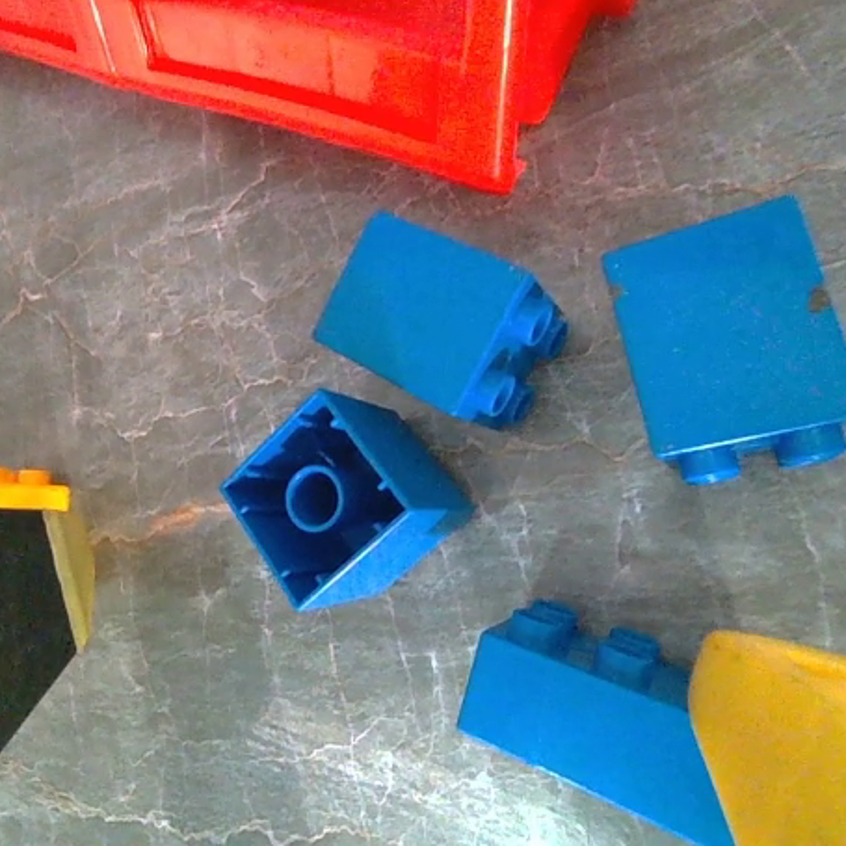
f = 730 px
After going 20 centimetres forward, am I still short of the red containers at x=335, y=67?
=> no
To get the tool pointing straight at the red containers at x=335, y=67, which way do I go and by how much (centimetres)? A rough figure will do. Spell it out.
=> right: zero centimetres / up: seven centimetres
